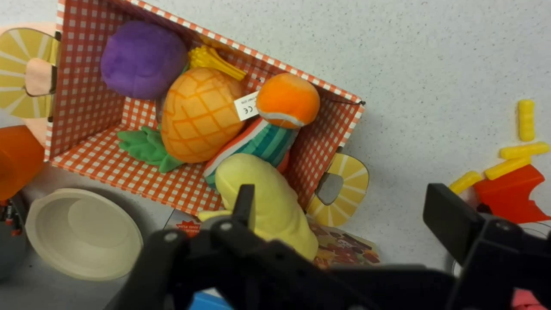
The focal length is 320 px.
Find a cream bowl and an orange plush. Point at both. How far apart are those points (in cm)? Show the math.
Cream bowl: at (84, 237), depth: about 47.3 cm
Orange plush: at (288, 99), depth: about 24.4 cm
Gap in the image plane: about 34.0 cm
Depth gap = 47.3 - 24.4 = 22.9 cm
Distance = sqrt(gap in the image plane^2 + depth gap^2) = sqrt(34.0^2 + 22.9^2) = 41.0 cm
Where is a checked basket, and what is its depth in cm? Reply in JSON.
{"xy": [82, 77], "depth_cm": 30.9}
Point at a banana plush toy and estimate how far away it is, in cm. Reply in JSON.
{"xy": [275, 206], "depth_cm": 26.8}
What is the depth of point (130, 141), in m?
0.330
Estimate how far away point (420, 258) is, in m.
0.467
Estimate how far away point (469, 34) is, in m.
0.341
